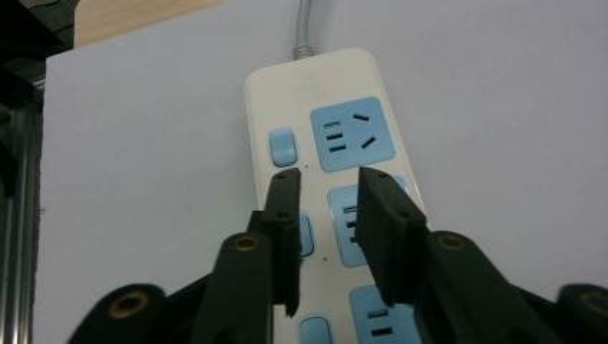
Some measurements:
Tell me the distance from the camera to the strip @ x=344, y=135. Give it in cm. 14.6 cm
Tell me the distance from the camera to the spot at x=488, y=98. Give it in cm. 17.6 cm
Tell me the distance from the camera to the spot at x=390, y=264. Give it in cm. 7.6 cm
